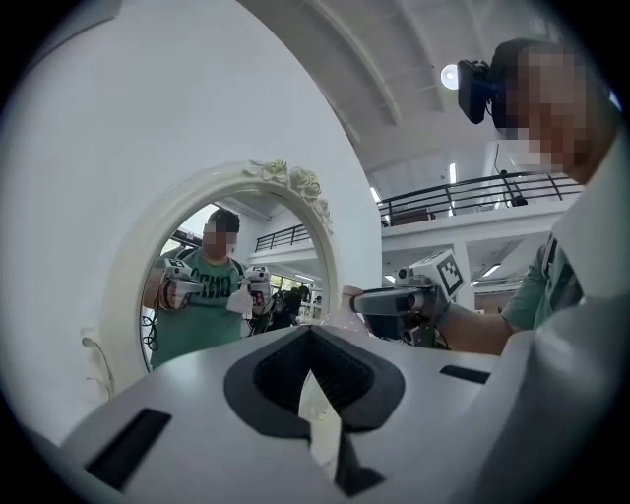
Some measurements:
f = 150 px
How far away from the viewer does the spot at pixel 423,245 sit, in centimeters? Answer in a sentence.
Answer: In this image, the depth of the spot at pixel 423,245 is roughly 254.4 centimeters.
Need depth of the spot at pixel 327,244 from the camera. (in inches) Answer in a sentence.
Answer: The spot at pixel 327,244 is at a depth of 16.8 inches.
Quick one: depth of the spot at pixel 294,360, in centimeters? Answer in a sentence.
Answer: The camera sees the spot at pixel 294,360 at a depth of 8.2 centimeters.
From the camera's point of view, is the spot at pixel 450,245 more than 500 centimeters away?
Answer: no
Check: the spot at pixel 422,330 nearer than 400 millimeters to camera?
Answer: yes
